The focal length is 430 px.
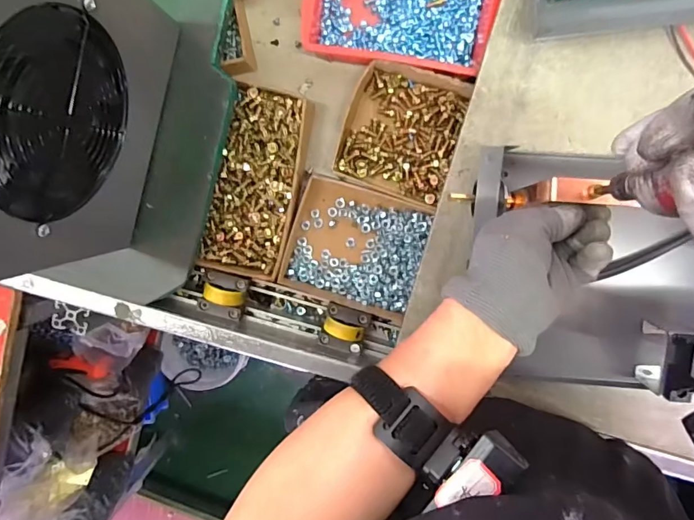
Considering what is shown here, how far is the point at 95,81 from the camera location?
0.325 m

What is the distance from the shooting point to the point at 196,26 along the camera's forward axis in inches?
16.64

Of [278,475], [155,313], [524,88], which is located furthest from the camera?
[155,313]

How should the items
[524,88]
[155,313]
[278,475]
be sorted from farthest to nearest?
[155,313] > [524,88] > [278,475]

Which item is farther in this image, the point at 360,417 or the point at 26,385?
the point at 26,385

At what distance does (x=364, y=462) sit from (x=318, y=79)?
1.382 feet

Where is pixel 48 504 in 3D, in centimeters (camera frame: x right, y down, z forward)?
(-53.1, 43.5, 79.6)

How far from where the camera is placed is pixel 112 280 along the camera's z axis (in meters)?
0.475

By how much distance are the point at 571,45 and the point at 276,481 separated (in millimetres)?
453

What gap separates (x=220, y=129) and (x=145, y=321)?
22.7 cm

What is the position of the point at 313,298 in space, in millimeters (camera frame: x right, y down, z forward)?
(-40, 46, 520)

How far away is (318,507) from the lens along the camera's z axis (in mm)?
246

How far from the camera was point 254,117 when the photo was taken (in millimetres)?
485

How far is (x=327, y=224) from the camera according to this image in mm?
525

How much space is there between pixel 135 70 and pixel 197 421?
4.074ft

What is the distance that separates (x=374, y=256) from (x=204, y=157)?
0.727ft

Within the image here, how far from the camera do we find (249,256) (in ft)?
1.687

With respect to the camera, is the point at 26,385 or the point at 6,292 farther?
the point at 26,385

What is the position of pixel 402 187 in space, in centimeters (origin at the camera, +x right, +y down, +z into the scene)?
(6.6, -8.6, 50.8)

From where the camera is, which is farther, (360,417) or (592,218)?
(592,218)

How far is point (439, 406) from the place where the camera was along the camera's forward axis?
0.267 meters

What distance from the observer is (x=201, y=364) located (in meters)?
1.212

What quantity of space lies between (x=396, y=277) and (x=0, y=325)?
46.8 centimetres
